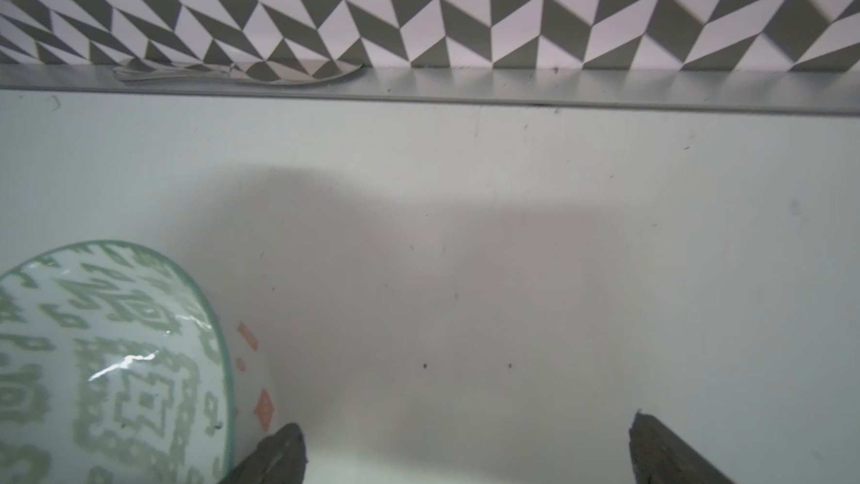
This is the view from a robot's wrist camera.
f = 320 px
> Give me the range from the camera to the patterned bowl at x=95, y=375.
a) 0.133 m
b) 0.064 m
a)
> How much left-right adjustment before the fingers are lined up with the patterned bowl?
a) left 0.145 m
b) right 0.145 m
a)
